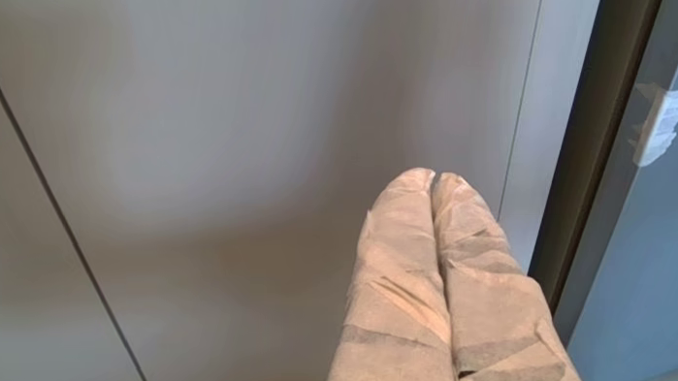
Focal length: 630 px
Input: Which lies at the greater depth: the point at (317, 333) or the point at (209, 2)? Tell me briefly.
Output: The point at (317, 333) is farther.
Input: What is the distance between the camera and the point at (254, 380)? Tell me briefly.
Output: It's roughly 83.2 cm from the lens.
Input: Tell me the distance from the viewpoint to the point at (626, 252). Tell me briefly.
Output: Estimated at 76.4 cm.
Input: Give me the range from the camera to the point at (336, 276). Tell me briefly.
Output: The point at (336, 276) sits about 74.0 cm away.
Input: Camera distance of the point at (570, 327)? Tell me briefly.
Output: 86.4 cm from the camera.
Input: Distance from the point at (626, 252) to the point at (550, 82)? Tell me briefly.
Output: About 25.9 cm apart.
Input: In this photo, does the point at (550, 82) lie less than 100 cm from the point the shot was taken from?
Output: yep
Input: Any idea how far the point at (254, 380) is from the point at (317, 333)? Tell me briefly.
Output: Approximately 11.1 cm.
